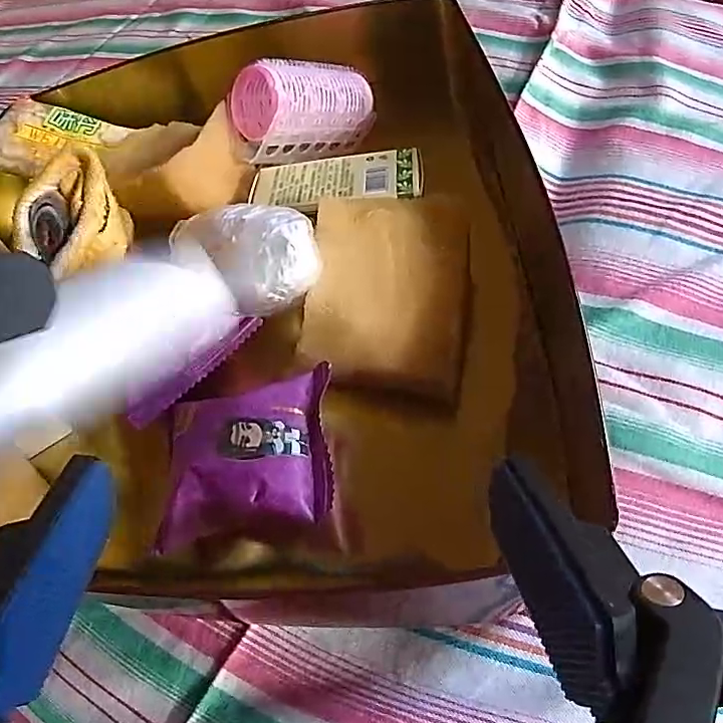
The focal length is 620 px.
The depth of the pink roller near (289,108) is 24.6 cm.
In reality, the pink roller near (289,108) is 4.3 cm wide.
